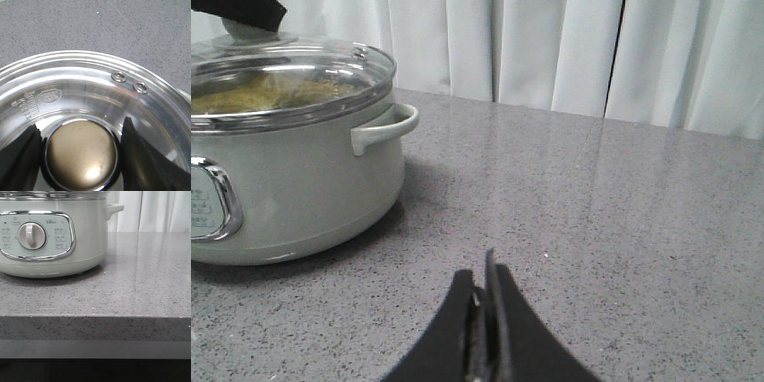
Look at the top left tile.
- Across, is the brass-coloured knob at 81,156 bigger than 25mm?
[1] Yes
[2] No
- 1
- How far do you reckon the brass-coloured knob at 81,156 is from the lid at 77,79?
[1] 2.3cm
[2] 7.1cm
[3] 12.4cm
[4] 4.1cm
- 2
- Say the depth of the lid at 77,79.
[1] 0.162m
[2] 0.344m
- 1
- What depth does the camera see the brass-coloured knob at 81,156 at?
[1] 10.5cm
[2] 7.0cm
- 1
